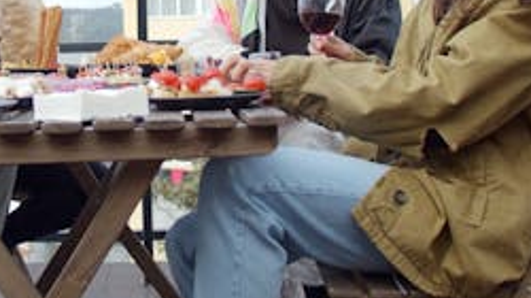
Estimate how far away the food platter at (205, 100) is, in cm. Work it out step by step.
Endpoints: (149, 105), (261, 98)
Real size: about 19.5 cm
Size in the image = sqrt((261 - 149)^2 + (105 - 98)^2) = 112 px
Focal length: about 810 px
Distance from the camera = focal length * real size / size in the image = 810 * 19.5 / 112 = 141.0 cm
